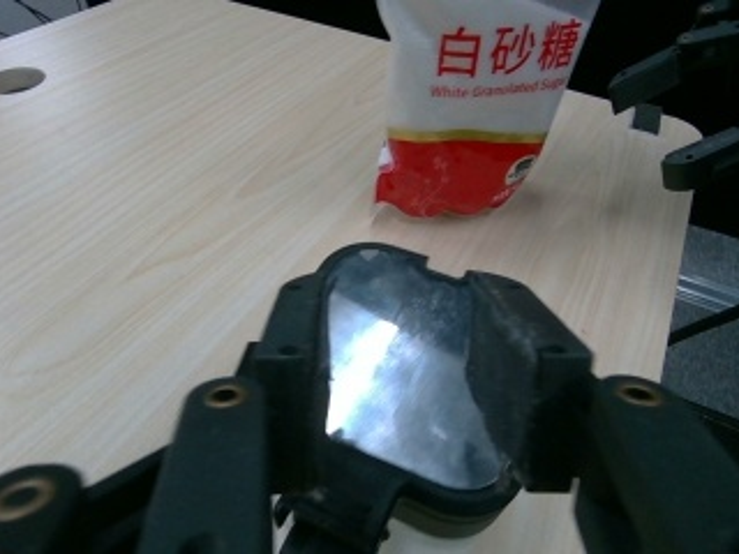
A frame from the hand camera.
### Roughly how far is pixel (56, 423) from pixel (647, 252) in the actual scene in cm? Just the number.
32.5

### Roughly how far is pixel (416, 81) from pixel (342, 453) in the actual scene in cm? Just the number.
17.9

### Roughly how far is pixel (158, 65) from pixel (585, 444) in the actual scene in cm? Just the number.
47.2

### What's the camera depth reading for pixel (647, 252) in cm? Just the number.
30.5

